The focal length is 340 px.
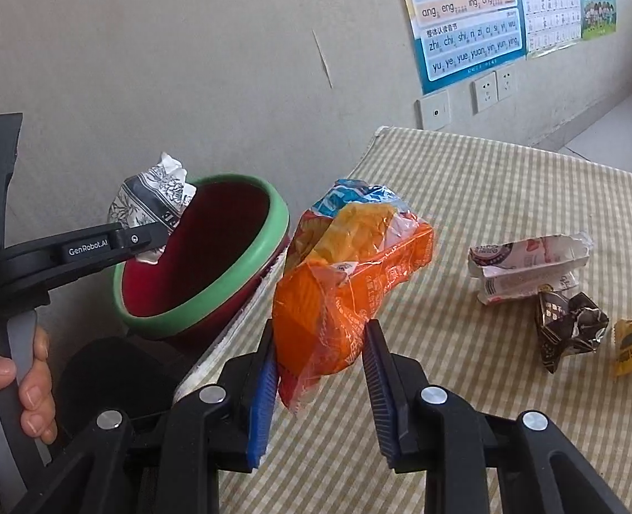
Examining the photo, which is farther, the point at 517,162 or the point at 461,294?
the point at 517,162

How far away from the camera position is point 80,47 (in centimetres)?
33.4

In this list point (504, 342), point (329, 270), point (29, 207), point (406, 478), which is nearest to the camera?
point (329, 270)

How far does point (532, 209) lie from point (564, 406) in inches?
7.71

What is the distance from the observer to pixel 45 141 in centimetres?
38.7

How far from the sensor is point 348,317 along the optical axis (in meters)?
0.112

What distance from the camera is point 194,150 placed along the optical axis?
51.6 centimetres

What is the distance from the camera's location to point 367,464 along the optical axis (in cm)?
19.9

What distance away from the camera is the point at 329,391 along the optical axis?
0.803 feet

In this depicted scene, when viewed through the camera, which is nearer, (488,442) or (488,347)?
(488,442)

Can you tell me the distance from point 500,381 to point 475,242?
5.23 inches

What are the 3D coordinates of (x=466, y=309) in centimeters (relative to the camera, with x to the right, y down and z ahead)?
(12.0, 4.3, 25.3)

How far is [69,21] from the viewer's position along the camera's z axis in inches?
11.82

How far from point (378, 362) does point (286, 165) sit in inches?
21.69

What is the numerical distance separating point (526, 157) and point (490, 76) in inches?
19.20

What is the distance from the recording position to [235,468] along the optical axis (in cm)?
6.6

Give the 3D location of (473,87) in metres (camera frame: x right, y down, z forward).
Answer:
(0.368, -0.393, 0.667)

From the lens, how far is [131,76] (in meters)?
0.398

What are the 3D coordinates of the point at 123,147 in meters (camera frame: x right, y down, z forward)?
(-0.304, -0.170, 0.458)

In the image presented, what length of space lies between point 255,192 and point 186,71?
226mm

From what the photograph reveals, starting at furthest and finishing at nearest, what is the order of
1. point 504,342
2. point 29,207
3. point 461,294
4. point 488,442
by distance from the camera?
point 29,207
point 461,294
point 504,342
point 488,442

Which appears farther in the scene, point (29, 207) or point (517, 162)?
point (29, 207)

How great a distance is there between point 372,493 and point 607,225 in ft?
1.039
